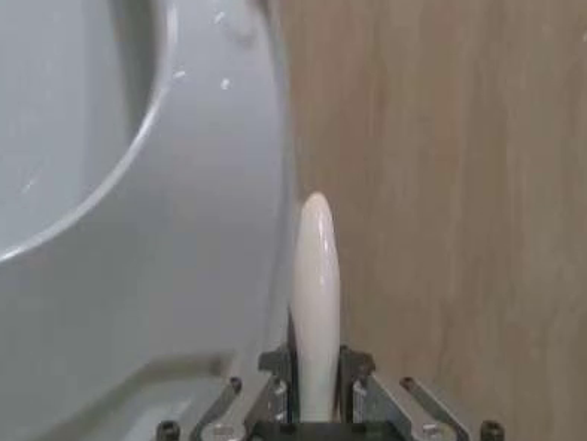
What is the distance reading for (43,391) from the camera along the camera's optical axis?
8.46 inches

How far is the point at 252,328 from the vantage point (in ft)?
0.965

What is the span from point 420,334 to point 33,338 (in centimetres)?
41.1

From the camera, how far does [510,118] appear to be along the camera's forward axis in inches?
19.51

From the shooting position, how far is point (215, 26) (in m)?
0.276

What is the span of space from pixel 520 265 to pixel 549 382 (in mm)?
85

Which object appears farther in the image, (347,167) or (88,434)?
(347,167)

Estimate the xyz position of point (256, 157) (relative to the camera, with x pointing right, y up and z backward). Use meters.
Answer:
(-0.021, 0.028, -0.283)

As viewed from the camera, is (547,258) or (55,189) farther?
(547,258)

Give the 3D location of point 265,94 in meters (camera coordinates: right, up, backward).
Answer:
(-0.017, 0.057, -0.294)

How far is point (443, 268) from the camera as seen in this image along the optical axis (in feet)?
1.721

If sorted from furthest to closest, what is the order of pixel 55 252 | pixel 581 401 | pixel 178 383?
pixel 581 401, pixel 178 383, pixel 55 252

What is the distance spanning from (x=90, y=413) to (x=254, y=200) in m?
0.119

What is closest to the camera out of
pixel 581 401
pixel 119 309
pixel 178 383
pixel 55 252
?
pixel 55 252

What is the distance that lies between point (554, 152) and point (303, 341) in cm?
38.8

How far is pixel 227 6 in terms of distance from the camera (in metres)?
0.287

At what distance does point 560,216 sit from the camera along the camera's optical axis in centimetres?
45.9

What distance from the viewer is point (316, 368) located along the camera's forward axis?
0.580ft

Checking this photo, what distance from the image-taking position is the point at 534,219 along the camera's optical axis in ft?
1.554

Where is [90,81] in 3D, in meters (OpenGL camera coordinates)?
(-0.123, 0.063, -0.295)

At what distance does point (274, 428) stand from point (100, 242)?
0.386 feet

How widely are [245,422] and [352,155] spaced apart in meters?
0.492

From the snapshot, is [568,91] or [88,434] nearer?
[88,434]
